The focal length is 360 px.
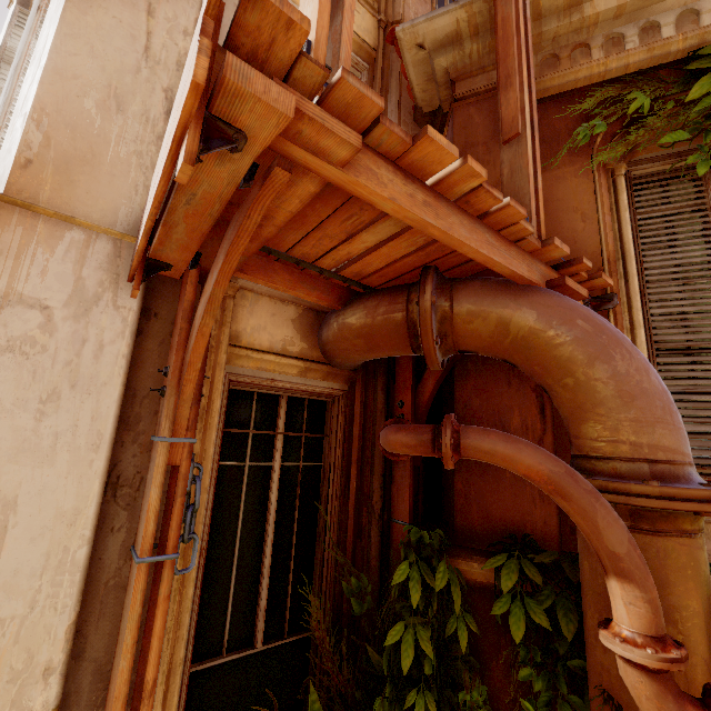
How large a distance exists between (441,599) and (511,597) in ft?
1.52

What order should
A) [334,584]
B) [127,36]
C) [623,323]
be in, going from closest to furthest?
[127,36], [623,323], [334,584]

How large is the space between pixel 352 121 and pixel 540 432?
2.28m

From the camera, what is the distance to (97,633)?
186 cm

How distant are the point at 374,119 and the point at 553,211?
7.84ft

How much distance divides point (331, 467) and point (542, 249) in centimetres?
243

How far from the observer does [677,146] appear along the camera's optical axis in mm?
3023

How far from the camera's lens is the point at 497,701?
2.18 meters

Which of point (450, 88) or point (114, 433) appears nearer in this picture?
point (114, 433)

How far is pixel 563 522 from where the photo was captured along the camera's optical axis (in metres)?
2.53

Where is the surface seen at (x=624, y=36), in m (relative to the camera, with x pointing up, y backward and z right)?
(2.67, -2.97, 2.25)

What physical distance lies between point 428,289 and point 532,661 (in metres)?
2.35

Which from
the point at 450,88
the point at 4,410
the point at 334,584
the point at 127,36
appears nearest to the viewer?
the point at 4,410

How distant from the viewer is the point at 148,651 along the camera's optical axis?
174 cm

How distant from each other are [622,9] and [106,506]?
5232 mm

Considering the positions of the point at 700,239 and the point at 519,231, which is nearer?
the point at 519,231

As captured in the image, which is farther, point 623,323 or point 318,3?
point 623,323

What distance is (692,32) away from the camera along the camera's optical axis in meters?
2.80

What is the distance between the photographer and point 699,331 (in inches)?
106

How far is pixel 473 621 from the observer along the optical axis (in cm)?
229

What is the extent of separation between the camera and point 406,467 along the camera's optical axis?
9.69 ft

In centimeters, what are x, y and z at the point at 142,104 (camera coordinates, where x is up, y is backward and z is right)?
(160, -227, -136)

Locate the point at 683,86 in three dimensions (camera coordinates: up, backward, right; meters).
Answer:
(2.18, -2.88, 2.66)
